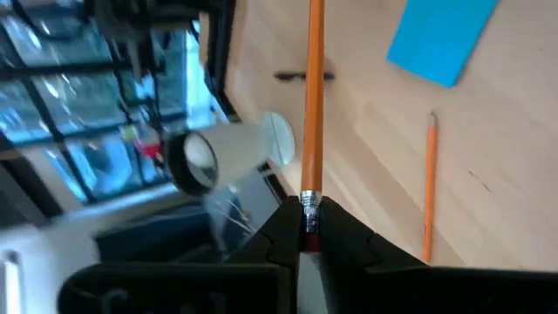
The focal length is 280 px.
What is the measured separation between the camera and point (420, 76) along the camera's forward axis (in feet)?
0.873

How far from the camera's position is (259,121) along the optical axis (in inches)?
23.54

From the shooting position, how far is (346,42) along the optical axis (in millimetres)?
344

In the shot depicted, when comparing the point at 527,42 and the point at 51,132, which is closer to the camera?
the point at 527,42

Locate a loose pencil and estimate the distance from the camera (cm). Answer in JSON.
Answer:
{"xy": [427, 187], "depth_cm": 29.8}

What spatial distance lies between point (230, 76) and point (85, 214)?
3.388 m

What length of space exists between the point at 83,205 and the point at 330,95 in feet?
11.708

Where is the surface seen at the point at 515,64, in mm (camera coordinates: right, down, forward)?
(178, -72, 212)

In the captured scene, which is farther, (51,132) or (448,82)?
(51,132)

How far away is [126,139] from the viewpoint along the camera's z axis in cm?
292.3

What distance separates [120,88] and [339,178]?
2.728 m

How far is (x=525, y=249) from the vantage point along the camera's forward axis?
238 millimetres

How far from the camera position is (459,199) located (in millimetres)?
276

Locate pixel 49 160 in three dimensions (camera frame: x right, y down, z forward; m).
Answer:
(-2.252, 0.010, 2.704)

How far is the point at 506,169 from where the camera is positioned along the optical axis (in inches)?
9.24

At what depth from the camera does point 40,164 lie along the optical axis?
105.27 inches

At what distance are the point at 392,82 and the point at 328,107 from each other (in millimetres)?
114

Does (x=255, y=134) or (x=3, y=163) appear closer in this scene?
(x=255, y=134)
